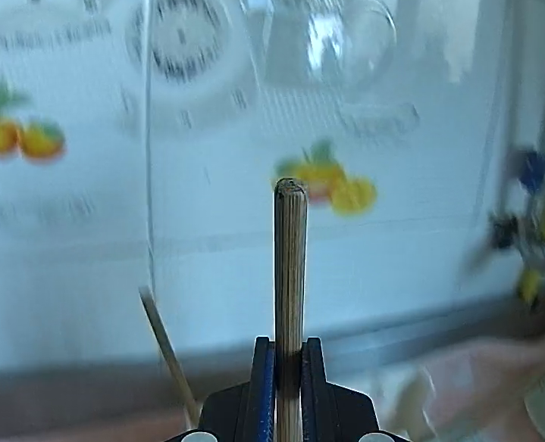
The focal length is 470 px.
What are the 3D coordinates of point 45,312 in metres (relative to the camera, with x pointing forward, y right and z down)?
(0.349, -0.189, 0.074)

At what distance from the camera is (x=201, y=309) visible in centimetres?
39.8

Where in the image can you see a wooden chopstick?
[289,275]

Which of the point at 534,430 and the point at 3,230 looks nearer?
the point at 3,230

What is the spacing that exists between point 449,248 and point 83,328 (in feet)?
1.212

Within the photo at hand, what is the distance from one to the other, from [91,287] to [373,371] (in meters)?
0.292

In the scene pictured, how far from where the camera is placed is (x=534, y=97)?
0.432m

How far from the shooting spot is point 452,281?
493mm

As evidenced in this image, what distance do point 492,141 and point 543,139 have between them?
2.20 inches

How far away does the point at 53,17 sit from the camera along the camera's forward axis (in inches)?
10.65

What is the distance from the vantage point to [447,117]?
40.6 centimetres

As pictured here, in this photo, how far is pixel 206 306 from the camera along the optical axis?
39.9cm

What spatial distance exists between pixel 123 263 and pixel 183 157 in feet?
0.320

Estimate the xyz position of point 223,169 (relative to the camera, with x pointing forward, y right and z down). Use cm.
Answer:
(35.7, -3.7, -3.9)

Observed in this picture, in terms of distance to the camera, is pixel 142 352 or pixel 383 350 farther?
pixel 383 350

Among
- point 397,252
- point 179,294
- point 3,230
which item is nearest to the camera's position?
point 3,230

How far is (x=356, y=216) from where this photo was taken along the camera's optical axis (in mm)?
414

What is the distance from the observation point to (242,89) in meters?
0.337
